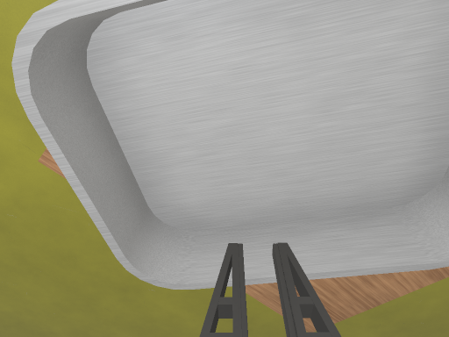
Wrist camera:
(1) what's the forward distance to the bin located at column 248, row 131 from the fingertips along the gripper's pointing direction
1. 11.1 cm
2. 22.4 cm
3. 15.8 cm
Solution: 1
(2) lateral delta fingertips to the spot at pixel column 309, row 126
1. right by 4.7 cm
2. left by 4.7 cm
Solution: 1
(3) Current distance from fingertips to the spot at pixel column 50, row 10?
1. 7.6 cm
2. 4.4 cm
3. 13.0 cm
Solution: 3
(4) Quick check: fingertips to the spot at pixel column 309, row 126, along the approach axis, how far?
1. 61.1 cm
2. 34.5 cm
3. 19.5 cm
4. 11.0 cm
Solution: 4
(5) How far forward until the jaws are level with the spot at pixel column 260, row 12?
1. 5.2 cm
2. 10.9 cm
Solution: 2
